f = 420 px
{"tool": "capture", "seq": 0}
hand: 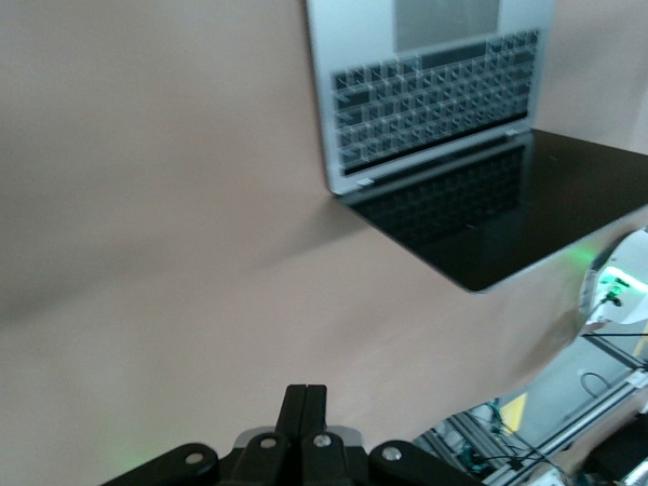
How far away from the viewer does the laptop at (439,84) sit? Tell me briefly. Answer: Around 44.5 cm.
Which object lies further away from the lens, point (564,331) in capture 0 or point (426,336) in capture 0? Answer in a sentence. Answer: Point (564,331) in capture 0 is farther.
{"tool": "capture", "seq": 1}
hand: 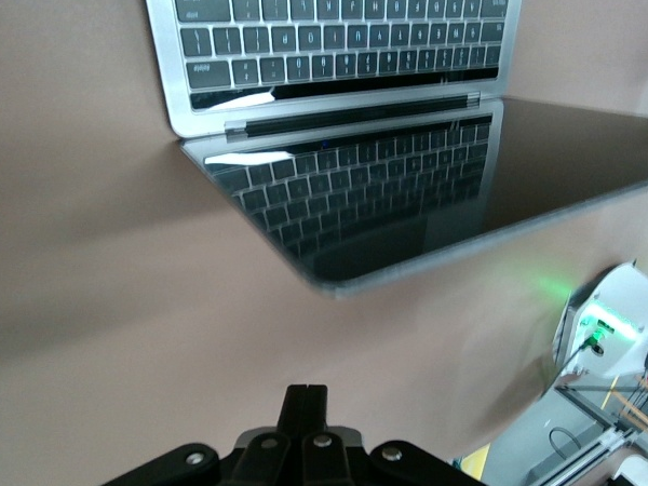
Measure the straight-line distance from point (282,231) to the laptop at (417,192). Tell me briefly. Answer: About 6.2 cm apart.
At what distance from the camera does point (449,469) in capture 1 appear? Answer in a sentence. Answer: The depth is 10.1 cm.
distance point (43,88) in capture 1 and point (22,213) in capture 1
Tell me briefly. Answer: Around 7.5 cm.
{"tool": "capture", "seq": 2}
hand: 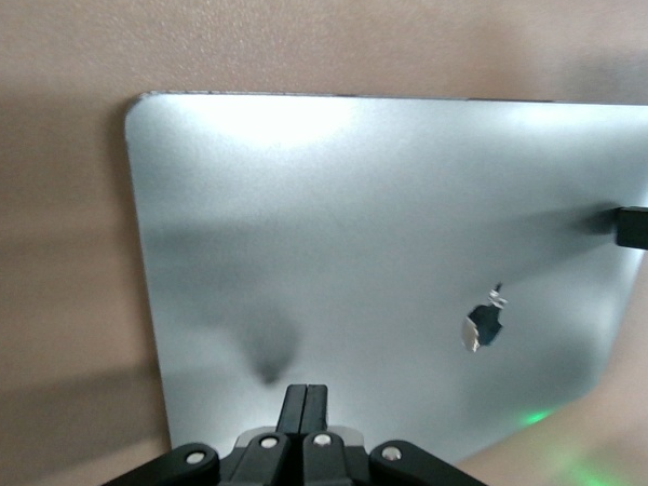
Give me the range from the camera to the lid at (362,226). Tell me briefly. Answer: Close to 16.6 cm.
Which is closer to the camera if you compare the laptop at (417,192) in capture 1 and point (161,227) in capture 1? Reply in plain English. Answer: The laptop at (417,192) in capture 1, by the look of it.
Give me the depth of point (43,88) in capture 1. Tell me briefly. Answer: Roughly 23.4 cm.
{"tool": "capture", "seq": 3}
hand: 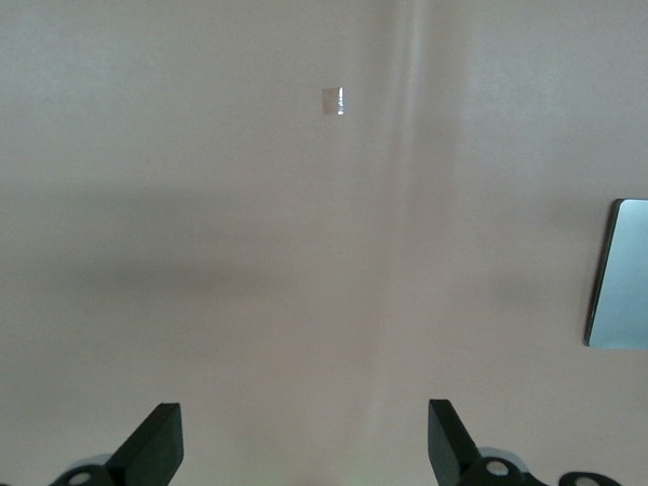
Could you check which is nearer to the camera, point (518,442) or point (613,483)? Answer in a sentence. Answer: That would be point (613,483).
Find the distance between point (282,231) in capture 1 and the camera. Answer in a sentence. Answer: That's 14.4 cm.
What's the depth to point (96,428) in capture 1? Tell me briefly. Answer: 34.1 cm, roughly.
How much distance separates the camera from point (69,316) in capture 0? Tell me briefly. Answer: Maybe 37.1 cm.
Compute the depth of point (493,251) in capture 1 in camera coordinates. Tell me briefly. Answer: Roughly 51.0 cm.
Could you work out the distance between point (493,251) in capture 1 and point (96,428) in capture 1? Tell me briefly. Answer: roughly 45.2 cm
